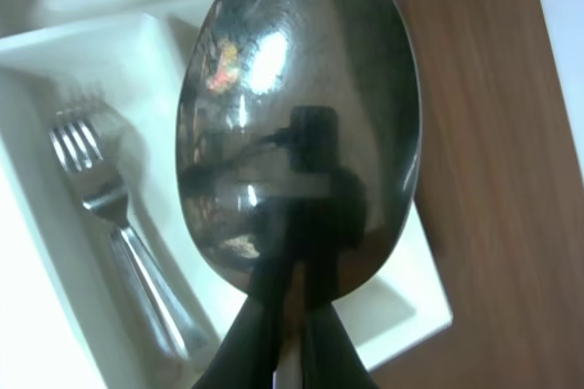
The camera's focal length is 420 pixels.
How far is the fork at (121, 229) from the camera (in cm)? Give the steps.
True span ≈ 18.4 cm
Edge pixels: (60, 116), (191, 357)
Span in the image = √((191 - 60)² + (357 - 116)²) = 274 px
Depth = focal length · true span / span in the image = 420 · 18.4 / 274 = 28.2 cm
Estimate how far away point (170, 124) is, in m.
0.288
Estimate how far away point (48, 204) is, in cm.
24.1
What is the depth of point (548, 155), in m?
0.400
